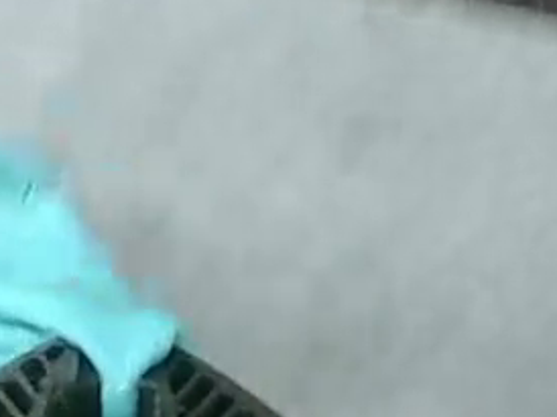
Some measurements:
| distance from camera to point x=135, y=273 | 304 millimetres |
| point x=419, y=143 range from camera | 332 millimetres |
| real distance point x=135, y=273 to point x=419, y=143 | 110 millimetres |
